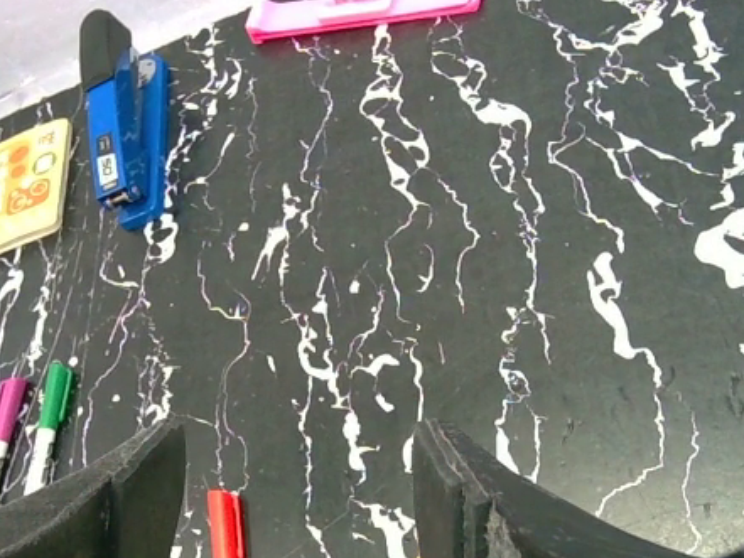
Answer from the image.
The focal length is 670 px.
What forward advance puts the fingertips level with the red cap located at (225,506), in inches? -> Roughly 2.6 in ahead of the tips.
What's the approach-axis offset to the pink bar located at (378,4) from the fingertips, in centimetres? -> I'd say 34.4 cm.
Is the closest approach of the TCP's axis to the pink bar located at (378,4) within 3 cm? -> nope
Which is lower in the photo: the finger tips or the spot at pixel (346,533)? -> The spot at pixel (346,533) is lower in the photo.
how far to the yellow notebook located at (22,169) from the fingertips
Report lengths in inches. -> 17.4 in in a straight line.
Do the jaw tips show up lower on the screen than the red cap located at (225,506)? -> Nope.
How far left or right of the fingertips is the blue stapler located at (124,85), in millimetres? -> My estimate is 124 mm left.
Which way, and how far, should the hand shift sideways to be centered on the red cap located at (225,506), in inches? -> Around 1.7 in left.
